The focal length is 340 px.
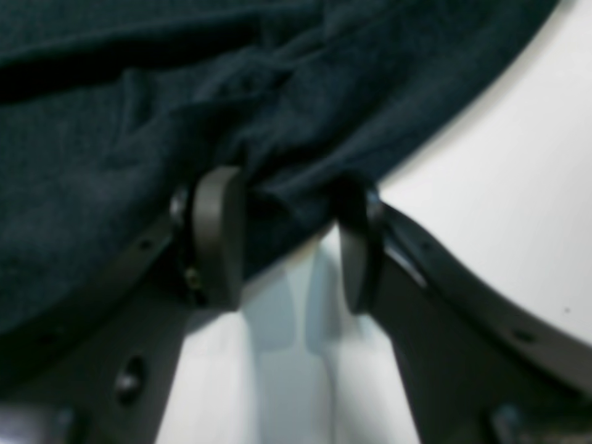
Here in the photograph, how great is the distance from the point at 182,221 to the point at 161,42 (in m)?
0.08

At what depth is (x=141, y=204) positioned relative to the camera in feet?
0.38

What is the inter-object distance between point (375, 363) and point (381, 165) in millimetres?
68

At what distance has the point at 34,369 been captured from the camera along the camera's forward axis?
4.5 cm

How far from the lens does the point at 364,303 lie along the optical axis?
9.3 cm

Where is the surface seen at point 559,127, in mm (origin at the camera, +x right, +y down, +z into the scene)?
(102, -36, 132)

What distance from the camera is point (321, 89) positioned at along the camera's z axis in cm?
12.1

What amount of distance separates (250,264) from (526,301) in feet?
0.32

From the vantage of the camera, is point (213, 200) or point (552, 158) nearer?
point (213, 200)

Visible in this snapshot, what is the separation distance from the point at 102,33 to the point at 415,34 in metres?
0.12

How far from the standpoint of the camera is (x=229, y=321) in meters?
0.12

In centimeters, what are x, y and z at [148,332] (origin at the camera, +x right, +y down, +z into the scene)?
(-3.2, 2.4, 7.1)

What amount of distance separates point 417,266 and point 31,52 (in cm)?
15.4

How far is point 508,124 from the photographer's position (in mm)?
132

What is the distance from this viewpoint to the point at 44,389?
0.04 meters

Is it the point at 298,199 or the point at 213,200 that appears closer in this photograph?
the point at 213,200

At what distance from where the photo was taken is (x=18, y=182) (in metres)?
0.12

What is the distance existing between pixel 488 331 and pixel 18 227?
0.14 m

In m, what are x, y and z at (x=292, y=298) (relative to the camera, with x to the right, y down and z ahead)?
(-0.001, 0.026, 0.118)

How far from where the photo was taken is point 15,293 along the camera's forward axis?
110 millimetres
